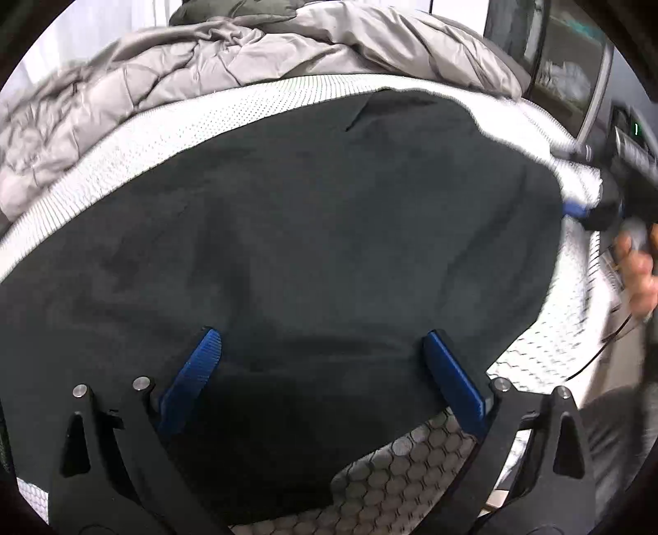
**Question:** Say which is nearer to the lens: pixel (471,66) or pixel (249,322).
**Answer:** Pixel (249,322)

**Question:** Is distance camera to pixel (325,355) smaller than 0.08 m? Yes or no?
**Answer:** No

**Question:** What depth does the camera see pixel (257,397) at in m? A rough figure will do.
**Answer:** ~0.11 m

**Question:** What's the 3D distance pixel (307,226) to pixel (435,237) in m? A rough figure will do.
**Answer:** ~0.09 m

